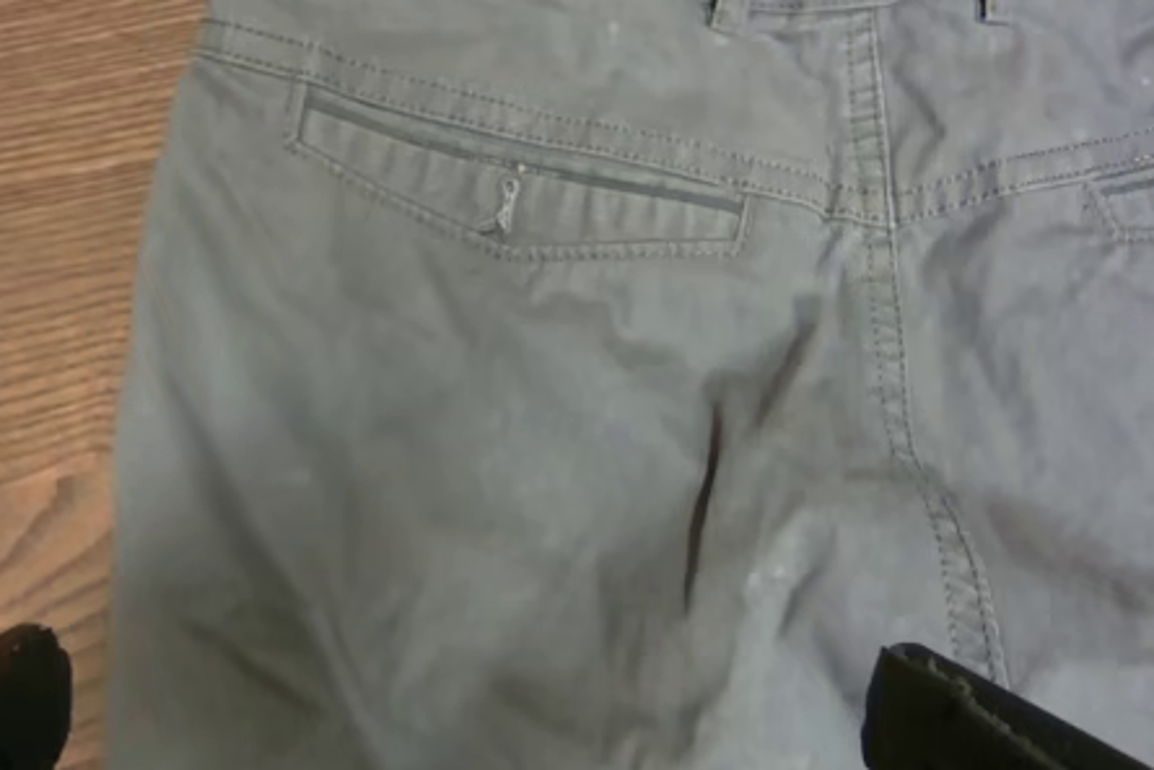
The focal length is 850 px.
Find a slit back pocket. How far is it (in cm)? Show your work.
Pixel: (535, 203)
Opposite edges: (293, 144), (732, 252)
Size in the image = sqrt((732 - 293)**2 + (252 - 144)**2) = 452 px
Physical size ~ 13.6 cm
Depth = focal length * physical size / size in the image = 850 * 13.6 / 452 = 25.6 cm
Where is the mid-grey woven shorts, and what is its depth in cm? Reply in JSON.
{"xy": [714, 359], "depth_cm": 25.0}
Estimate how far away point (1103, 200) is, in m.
0.257
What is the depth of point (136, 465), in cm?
24.4
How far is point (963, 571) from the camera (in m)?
0.205
